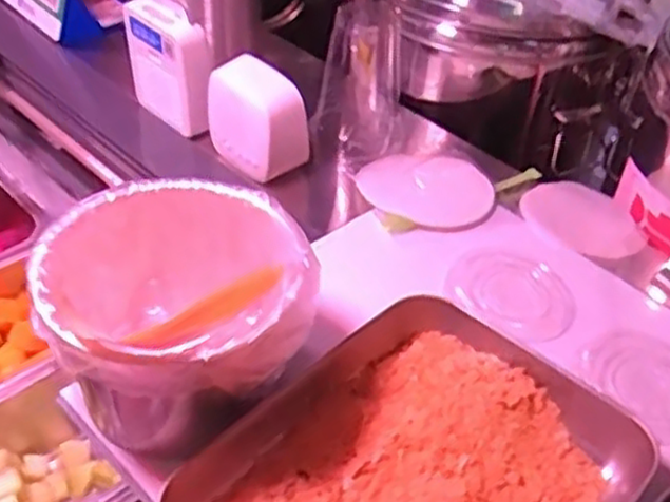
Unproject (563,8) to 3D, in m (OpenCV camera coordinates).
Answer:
(0.222, -0.234, 0.775)

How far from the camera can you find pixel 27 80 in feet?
2.94

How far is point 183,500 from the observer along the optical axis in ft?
1.46

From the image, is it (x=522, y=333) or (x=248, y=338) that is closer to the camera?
(x=248, y=338)

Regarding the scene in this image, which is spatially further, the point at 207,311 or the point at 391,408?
the point at 391,408

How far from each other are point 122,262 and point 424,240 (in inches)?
10.01

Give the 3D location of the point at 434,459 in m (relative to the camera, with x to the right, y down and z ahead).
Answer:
(0.061, 0.128, 0.492)

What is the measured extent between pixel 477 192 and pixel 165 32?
32.0 cm

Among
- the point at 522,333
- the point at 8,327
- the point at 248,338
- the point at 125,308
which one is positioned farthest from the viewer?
the point at 8,327

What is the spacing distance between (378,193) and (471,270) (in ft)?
0.44

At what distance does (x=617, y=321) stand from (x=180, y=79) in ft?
1.46

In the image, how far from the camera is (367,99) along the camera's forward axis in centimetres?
84.1

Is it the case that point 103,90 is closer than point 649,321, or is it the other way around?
point 649,321

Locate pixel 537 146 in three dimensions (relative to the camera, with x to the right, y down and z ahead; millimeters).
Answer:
(229, -119, 904)

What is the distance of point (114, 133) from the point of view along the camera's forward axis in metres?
0.91

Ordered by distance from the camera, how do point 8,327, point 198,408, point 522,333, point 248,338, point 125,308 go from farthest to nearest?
point 8,327 > point 522,333 > point 125,308 > point 198,408 > point 248,338

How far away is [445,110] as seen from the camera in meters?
0.89

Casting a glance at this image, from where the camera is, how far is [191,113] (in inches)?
30.79

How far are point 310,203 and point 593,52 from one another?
13.97 inches

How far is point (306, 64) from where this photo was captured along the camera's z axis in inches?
45.65

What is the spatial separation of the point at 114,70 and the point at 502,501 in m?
0.63

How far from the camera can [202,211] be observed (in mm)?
539

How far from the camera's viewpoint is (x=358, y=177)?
0.75m
